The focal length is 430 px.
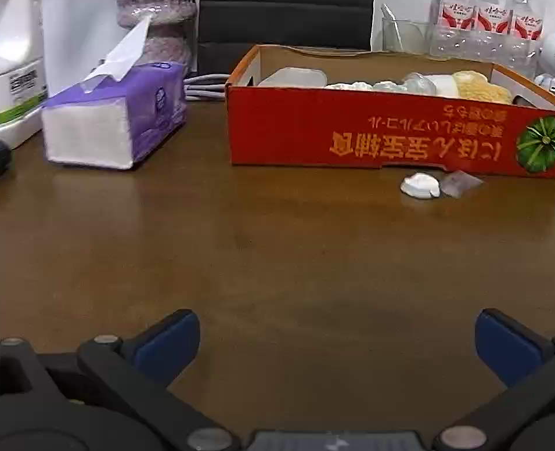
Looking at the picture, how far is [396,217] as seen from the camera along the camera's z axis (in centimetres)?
30.1

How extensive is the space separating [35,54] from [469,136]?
0.48 metres

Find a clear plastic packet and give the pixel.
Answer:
[461, 183]

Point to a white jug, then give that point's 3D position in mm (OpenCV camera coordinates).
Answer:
(0,38), at (-330, -207, 393)

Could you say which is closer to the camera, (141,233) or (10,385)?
(10,385)

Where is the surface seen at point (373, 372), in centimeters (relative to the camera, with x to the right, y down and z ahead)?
(4.2, 6.7, 18.7)

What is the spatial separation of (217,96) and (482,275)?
0.41 metres

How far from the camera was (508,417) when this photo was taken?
0.198ft

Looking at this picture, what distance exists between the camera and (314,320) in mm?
216

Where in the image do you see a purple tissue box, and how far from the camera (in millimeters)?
(117,119), 341 millimeters

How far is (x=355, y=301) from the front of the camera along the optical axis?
22.8 centimetres

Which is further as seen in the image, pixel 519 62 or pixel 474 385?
pixel 519 62

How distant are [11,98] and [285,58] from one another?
341 mm

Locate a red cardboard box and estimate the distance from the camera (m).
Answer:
(399,143), 0.350 m

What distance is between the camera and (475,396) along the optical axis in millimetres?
169

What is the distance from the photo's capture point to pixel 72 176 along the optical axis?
35.9 cm

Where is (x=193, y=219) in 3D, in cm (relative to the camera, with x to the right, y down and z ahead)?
(-5.9, -0.4, 29.9)

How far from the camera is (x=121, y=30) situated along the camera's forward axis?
716 mm

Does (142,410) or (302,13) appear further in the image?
(302,13)

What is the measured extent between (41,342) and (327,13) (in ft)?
1.77

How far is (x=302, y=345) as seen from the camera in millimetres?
202
